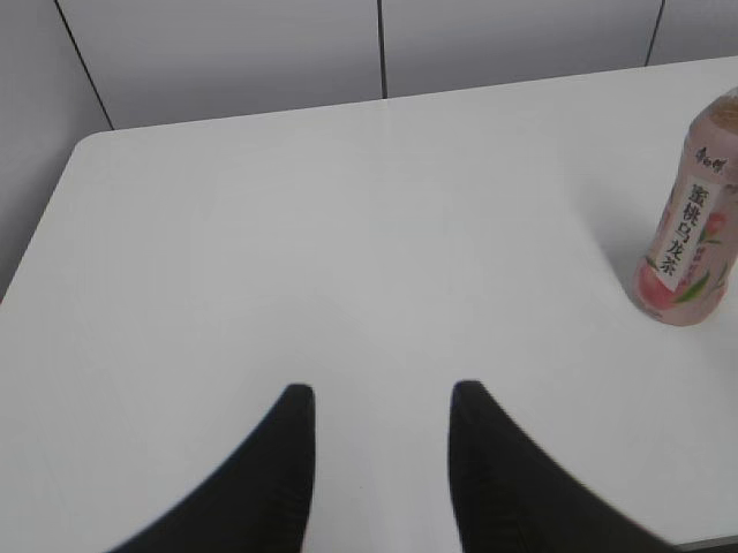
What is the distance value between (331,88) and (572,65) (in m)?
0.35

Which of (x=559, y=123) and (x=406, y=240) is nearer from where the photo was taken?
(x=406, y=240)

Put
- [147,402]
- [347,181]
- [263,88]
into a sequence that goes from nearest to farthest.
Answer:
[147,402], [347,181], [263,88]

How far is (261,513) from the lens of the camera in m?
0.07

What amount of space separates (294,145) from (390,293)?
264 millimetres

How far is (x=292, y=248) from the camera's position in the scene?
0.54 m

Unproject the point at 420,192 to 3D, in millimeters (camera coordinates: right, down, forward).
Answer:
(54, -67, 590)

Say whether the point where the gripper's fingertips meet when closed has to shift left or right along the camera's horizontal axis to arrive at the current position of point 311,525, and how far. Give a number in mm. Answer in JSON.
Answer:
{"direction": "left", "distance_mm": 38}

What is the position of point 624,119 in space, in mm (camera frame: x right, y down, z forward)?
(293, -159, 657)

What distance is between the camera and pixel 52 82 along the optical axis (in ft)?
2.28

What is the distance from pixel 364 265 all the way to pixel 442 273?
0.233ft

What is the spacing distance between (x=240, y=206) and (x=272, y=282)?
0.12 metres

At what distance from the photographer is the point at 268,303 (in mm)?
496

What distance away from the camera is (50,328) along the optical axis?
49.5cm

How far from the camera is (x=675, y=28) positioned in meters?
0.79

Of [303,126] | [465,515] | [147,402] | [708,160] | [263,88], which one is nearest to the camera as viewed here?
[465,515]

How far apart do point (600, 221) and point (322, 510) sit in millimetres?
360

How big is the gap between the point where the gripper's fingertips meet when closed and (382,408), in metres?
0.30

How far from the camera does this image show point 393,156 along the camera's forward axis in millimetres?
640

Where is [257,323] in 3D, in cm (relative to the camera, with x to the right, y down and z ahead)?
(-9.4, 5.6, 48.1)

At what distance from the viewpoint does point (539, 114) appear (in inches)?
26.64

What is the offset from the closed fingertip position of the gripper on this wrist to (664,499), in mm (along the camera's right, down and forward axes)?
(181, 118, 234)

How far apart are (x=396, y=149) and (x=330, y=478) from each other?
0.39 metres

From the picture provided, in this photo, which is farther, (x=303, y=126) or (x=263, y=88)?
(x=263, y=88)

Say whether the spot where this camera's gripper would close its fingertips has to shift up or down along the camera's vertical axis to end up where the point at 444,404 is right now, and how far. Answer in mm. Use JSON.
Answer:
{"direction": "down", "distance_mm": 76}

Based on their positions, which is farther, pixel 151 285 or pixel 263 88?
pixel 263 88

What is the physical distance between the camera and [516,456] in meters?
0.09
